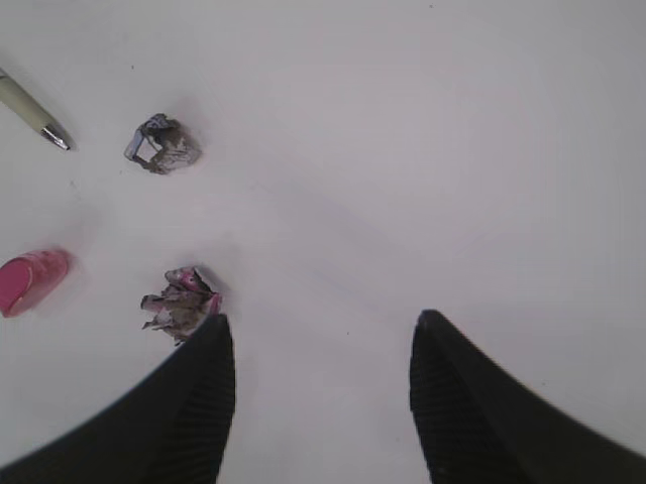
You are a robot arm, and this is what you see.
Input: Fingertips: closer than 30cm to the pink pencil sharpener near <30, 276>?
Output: yes
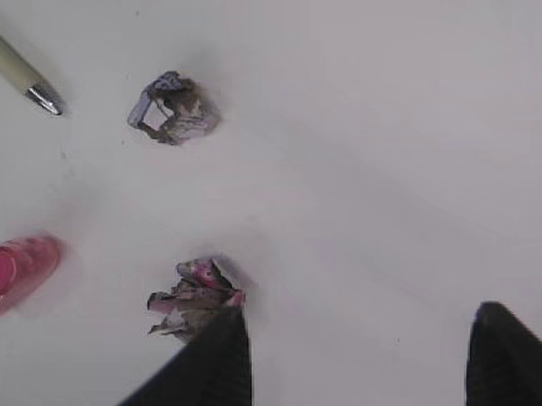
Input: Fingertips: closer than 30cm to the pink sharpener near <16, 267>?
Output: yes
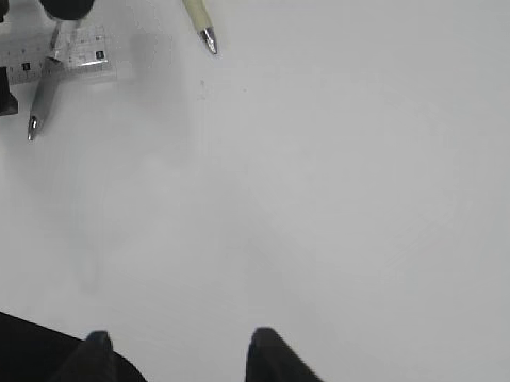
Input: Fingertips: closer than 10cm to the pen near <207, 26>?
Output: no
